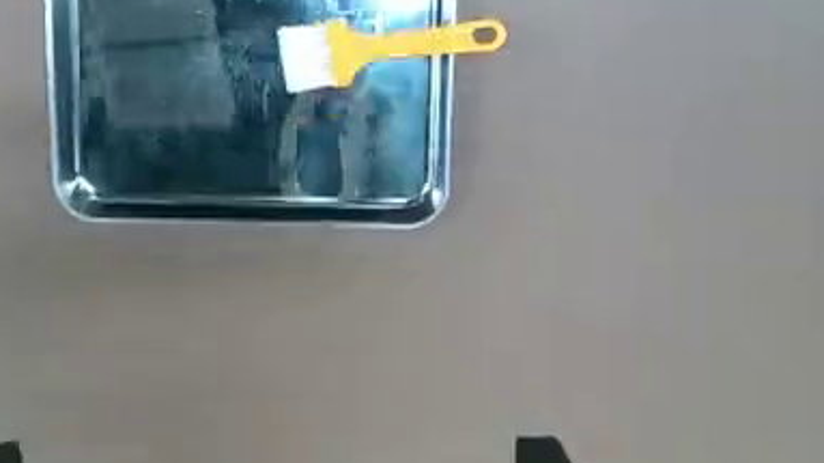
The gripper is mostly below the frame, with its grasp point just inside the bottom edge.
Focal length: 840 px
To be aimed dead at the brush, I should move in my camera view up.
To be aimed dead at the metal tray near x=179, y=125, I should move in my camera view up.
The axial distance from the jaws to the brush is 16.3in.
For the fingers to line up with the metal tray, the hand should shift 3.6in to the left.
The forward offset of the metal tray from the gripper's fingertips along the gripper's pointing direction is 16.7in.
The arm's lateral step to align the jaws with the brush is 0.4in to the right.
